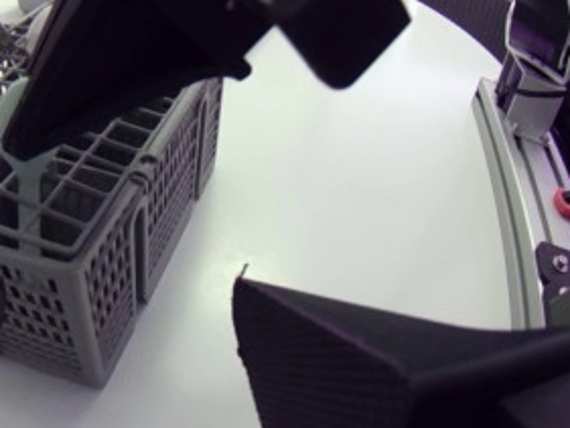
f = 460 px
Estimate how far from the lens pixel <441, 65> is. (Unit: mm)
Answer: Approximately 611 mm.
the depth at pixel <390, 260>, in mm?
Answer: It's about 336 mm away.
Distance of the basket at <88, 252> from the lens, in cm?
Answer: 14.5 cm from the camera.
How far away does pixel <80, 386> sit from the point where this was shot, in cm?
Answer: It's 22.1 cm away.
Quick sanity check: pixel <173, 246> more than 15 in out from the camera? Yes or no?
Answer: no
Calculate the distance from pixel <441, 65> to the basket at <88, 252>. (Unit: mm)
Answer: My estimate is 594 mm.
